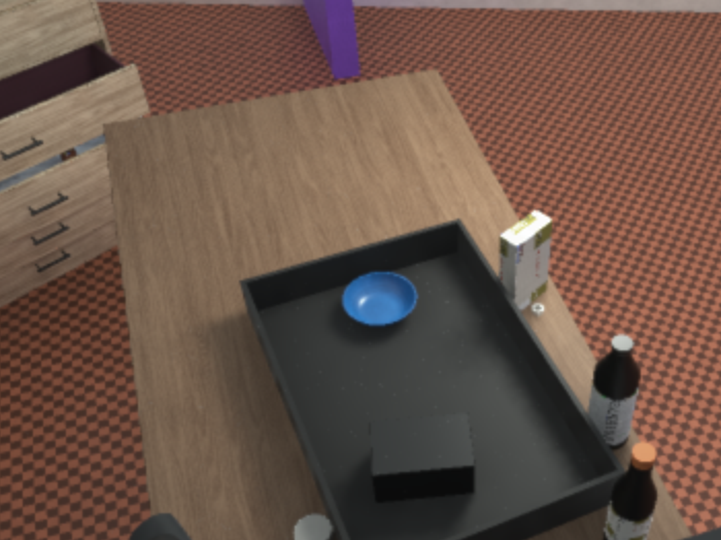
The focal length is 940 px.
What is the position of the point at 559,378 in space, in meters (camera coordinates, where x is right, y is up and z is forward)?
(0.304, -0.167, 1.423)

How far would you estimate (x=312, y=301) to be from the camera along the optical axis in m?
1.69

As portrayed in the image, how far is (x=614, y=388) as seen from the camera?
1.30 m

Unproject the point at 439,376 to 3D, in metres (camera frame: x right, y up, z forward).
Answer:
(0.129, -0.175, 1.541)

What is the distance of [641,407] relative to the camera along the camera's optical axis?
2.55 meters

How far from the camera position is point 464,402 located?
149.7cm

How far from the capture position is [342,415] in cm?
150.3

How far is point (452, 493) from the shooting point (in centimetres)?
137.1

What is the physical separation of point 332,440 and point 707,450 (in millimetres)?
1382

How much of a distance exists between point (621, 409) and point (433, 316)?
16.33 inches

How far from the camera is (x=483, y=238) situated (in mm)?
1778

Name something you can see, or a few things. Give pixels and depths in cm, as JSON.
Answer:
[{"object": "bottle", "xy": [631, 505], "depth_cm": 116.9}, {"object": "bowl", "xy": [380, 299], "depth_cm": 167.3}, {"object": "cylinder", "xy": [314, 536], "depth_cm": 131.5}]

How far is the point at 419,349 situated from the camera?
1587 mm
